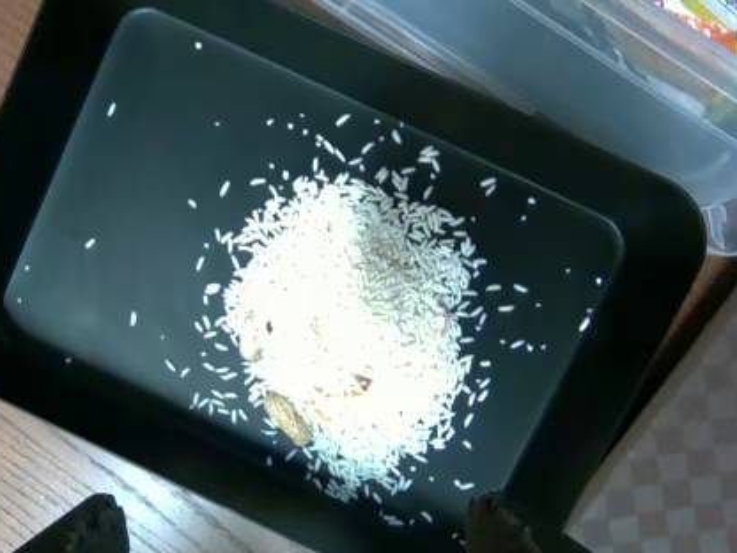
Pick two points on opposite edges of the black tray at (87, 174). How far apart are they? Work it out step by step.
Actual size ~ 18.9 cm
Opposite edges: (205, 494), (404, 64)
Size in pixels = sqrt((404 - 205)**2 + (494 - 64)**2) = 474 px
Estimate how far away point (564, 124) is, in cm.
24.4
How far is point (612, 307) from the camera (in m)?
0.250
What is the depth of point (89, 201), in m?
0.264
